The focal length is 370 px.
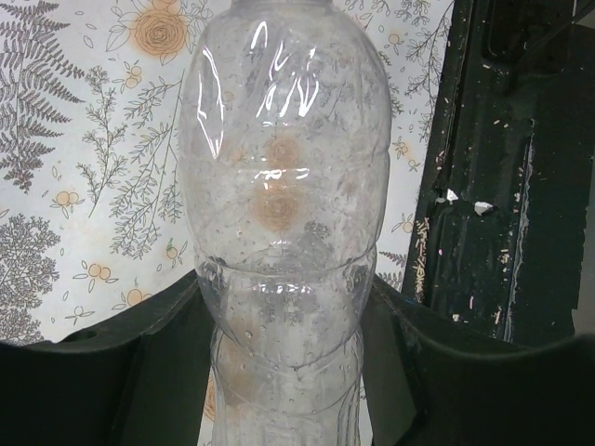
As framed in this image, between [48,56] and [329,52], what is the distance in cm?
30.7

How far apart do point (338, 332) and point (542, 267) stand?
27.3 cm

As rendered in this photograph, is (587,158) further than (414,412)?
Yes

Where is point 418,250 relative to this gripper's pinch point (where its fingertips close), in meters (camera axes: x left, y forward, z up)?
(-0.107, 0.148, -0.002)

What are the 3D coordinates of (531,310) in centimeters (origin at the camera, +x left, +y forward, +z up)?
(-19.1, 28.5, -6.7)

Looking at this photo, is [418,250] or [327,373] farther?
[418,250]

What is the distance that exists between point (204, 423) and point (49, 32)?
1.074 feet

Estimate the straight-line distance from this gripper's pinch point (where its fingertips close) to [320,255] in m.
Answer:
0.066

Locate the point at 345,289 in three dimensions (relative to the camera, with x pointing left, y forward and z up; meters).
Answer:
(-0.014, 0.091, -0.016)

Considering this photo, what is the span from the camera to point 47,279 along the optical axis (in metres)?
0.268

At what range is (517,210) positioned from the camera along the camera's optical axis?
0.971 feet

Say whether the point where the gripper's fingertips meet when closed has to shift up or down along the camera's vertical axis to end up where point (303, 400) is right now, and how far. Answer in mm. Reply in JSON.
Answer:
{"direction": "down", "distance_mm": 30}

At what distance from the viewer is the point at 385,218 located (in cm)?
28.7

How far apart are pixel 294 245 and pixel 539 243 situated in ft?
0.949

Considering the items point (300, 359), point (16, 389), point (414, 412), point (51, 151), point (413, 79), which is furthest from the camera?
point (413, 79)

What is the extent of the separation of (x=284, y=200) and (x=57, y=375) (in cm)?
5.1

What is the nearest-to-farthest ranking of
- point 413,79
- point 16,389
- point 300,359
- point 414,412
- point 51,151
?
point 16,389 < point 414,412 < point 300,359 < point 51,151 < point 413,79

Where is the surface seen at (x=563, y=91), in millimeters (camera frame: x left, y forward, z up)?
(-234, 308, 115)

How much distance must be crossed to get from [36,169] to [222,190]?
0.267 meters

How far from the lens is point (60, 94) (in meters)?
0.284

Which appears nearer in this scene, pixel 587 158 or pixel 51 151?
pixel 51 151

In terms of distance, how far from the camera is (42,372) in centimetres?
4.7

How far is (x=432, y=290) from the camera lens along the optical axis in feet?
0.948

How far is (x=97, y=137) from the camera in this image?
28.2 cm

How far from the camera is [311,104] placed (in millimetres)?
77

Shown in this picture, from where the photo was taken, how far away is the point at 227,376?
0.340ft

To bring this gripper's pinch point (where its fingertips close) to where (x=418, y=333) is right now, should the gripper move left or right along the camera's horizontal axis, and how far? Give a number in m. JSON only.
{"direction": "right", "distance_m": 0.029}
